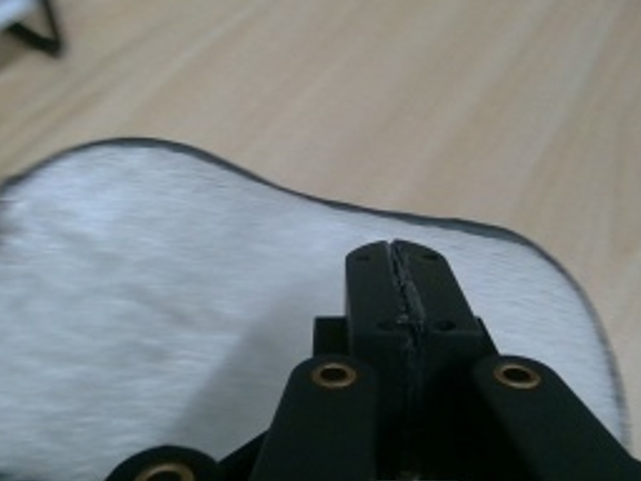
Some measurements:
What's the depth of the spot at 96,319 in this frame?
1. 6.7 centimeters
2. 14.2 centimeters
3. 29.8 centimeters
4. 3.2 centimeters
2. 14.2 centimeters
Estimate the camera's range to the spot at 176,144.
1. 17.3 centimeters
2. 9.5 centimeters
1. 17.3 centimeters
is the spot at 582,11 further away than 50 centimeters from cam
1. No
2. Yes
1. No
How far does the spot at 547,121 sit from the spot at 582,11?
1. 4.3 centimeters
2. 7.8 centimeters
2. 7.8 centimeters
What's the camera depth reading for the spot at 547,121?
1. 9.8 centimeters
2. 20.2 centimeters
2. 20.2 centimeters
Check if the spot at 41,399 is closer to camera than the spot at 562,304.
1. No
2. Yes
2. Yes
